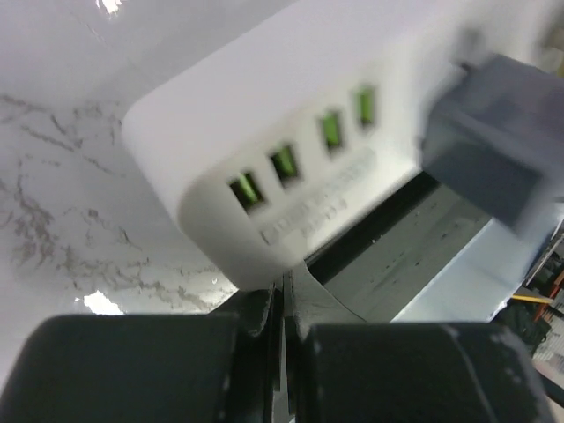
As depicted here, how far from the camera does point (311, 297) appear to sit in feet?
0.300

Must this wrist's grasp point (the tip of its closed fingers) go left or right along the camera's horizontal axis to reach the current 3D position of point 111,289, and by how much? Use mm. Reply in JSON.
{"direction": "left", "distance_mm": 56}

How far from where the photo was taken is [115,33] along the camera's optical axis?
80 millimetres

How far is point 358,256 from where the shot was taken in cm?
20.9

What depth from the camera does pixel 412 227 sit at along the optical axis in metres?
0.239

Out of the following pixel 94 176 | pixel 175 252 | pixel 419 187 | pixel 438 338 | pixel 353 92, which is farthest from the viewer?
pixel 419 187

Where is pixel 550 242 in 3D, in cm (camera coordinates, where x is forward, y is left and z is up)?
(71.8, -55.3, -6.3)

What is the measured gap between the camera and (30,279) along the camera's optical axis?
0.094 m

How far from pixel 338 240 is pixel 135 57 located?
0.145 metres

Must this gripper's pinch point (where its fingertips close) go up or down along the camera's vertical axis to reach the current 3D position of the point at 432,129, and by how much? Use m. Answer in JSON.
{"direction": "up", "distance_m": 0.040}

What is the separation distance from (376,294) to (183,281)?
16.0cm

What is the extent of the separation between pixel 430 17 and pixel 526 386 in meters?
0.071

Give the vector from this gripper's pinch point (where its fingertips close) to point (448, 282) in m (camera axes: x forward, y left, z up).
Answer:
(0.212, -0.172, -0.055)

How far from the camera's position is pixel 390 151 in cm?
9.1

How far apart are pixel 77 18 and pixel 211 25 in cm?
3.3

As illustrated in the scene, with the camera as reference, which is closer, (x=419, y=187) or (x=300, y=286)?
(x=300, y=286)

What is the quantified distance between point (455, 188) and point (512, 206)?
0.61 inches

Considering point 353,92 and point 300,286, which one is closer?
point 353,92

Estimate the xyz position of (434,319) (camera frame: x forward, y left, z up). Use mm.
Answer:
(397, -171, -124)

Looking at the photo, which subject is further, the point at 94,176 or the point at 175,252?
the point at 175,252

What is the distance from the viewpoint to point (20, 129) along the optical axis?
0.254 feet

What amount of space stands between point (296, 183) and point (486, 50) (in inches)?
2.49

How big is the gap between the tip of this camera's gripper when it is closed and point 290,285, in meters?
0.049

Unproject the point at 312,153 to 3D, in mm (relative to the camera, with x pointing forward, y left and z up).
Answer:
(75, -5, 13)

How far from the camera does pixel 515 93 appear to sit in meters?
0.083

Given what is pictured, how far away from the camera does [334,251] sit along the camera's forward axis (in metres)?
0.201

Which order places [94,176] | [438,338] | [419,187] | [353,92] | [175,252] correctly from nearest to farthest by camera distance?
[438,338] → [353,92] → [94,176] → [175,252] → [419,187]
